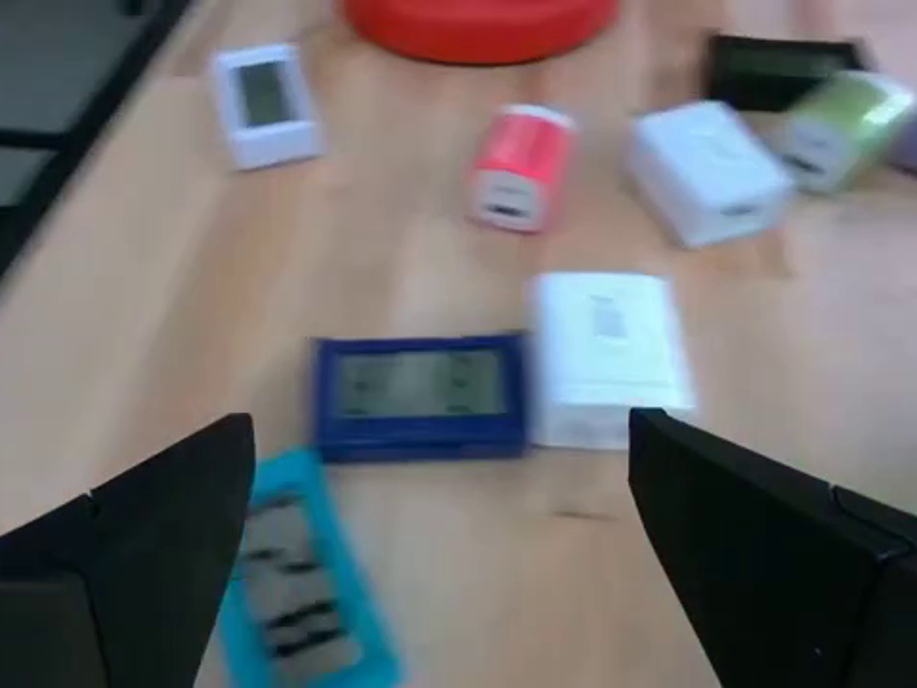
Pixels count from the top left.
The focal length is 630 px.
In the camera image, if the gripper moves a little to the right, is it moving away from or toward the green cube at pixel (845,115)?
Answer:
toward
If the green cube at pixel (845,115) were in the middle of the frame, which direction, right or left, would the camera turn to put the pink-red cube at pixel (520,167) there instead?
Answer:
left
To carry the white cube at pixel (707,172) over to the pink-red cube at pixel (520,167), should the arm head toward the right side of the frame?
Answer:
no
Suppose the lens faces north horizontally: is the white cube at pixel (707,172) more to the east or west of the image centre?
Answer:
east
